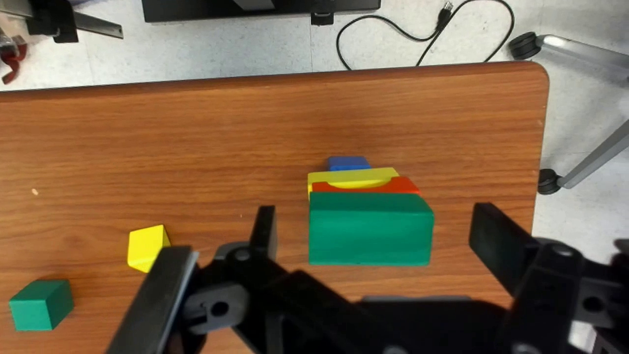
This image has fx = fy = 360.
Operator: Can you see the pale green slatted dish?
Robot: no
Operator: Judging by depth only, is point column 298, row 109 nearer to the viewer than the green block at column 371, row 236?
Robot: no
